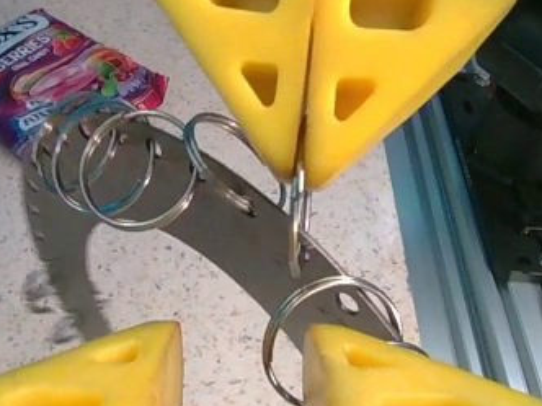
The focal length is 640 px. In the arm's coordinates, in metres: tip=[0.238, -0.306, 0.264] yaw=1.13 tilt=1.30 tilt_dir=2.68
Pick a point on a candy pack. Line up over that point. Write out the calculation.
Candy pack: at (30, 82)
Going straight down, the gripper lands: below the image
Offset right in the image ~ -0.143 m
Offset up in the image ~ 0.313 m
Image right, in the arm's axes = (cos(yaw), sin(yaw)) = (cos(1.13), sin(1.13)) = (0.427, 0.904)
Image up, in the arm's axes = (-sin(yaw), cos(yaw)) = (-0.904, 0.427)
Move = offset right * image right + offset up * image up = -0.143 * (0.427, 0.904) + 0.313 * (-0.904, 0.427) = (-0.344, 0.004) m
New position = tip + move = (0.238, -0.306) + (-0.344, 0.004) = (-0.106, -0.302) m
Length of the move = sqrt((-0.344)**2 + 0.004**2) = 0.344 m
Lined up to begin with (within 0.02 m)? 0.344 >= 0.02, so no
